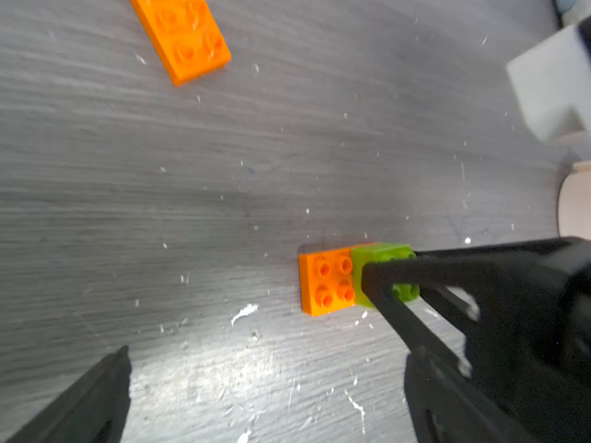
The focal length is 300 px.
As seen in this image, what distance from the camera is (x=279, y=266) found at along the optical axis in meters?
0.170

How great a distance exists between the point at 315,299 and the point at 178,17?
15.0 centimetres

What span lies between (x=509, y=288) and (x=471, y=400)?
1.48 inches

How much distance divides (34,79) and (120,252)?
0.074m

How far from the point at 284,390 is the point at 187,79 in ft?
0.532

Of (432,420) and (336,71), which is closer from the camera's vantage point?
(432,420)

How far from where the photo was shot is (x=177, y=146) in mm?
139

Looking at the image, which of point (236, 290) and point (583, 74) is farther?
point (236, 290)

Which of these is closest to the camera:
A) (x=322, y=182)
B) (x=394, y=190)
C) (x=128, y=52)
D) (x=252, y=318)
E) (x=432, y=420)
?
(x=432, y=420)

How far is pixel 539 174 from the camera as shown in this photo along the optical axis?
0.375 metres

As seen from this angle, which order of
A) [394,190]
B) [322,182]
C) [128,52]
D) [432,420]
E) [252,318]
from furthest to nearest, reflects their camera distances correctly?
[394,190], [322,182], [252,318], [128,52], [432,420]

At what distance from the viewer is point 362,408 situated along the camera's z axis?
0.663 feet

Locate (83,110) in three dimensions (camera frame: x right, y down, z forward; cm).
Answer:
(-9.1, -4.5, 11.6)

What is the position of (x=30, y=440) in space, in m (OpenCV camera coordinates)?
(-0.055, 0.042, 0.058)

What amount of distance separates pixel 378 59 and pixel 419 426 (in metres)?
0.215

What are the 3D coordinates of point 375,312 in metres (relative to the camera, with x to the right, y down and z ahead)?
(0.052, 0.057, 0.212)

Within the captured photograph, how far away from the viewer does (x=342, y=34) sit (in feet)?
0.671

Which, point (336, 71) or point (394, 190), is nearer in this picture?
point (336, 71)

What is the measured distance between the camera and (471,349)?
110mm

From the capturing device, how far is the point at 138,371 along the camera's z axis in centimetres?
12.7

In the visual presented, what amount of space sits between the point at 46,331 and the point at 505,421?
0.147 m

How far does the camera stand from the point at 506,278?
10.1 cm

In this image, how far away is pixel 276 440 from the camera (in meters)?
0.166
